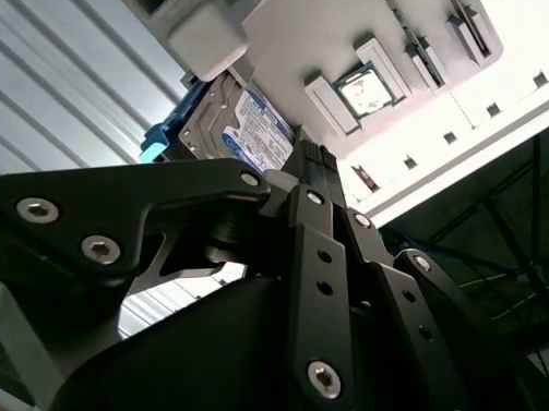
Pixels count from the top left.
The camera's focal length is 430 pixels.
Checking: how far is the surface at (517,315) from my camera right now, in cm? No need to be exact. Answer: 154 cm.
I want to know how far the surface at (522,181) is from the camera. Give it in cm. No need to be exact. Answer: 124 cm.
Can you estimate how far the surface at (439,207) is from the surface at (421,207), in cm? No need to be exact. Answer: 5 cm.
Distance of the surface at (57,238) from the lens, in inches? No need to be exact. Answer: 3 in.
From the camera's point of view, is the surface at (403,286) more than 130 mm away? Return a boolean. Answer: False
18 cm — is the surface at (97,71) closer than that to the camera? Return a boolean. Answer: False
